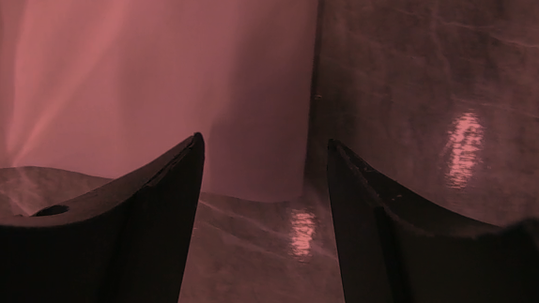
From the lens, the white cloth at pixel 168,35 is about 7.2 inches away.
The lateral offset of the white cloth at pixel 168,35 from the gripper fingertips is 2.0 inches left.
